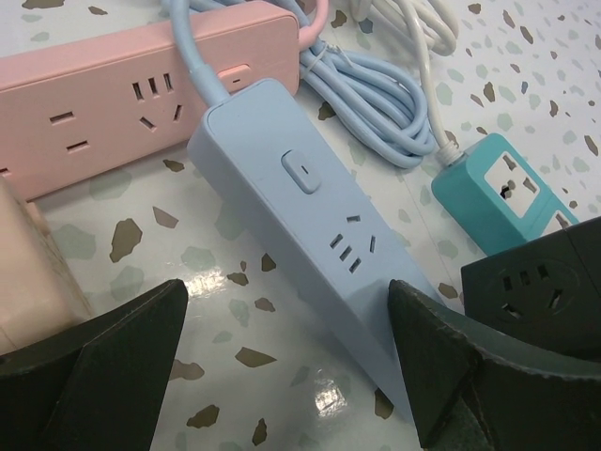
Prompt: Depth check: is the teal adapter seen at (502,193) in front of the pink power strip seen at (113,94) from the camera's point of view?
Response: No

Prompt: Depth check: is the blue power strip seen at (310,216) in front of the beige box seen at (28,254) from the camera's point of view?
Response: No

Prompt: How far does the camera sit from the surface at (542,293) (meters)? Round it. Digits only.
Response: 0.12

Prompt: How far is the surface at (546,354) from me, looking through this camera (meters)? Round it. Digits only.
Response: 0.08

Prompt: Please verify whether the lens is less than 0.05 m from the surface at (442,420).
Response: No

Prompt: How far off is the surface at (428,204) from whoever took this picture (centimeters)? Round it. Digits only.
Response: 23

